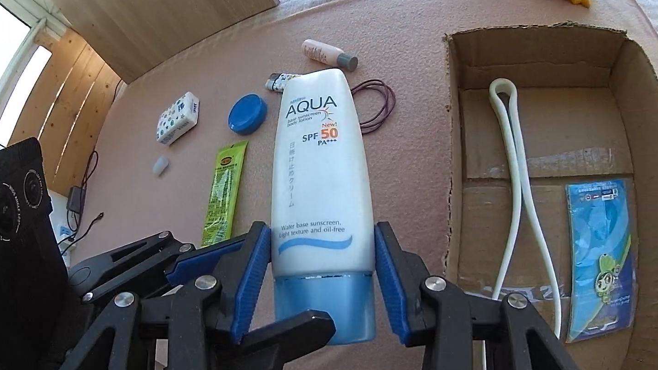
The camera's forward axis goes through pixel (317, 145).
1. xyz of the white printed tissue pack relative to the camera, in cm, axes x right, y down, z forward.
(-19.9, -5.4, 36.3)
